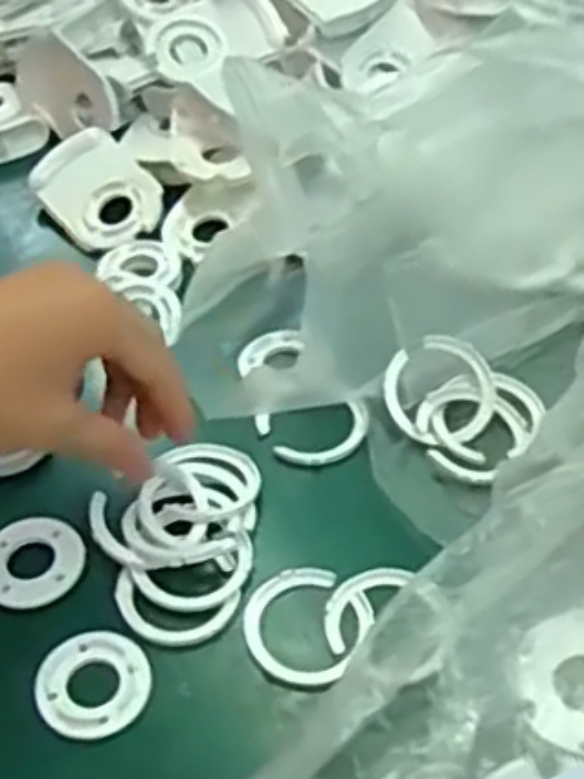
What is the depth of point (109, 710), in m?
0.423
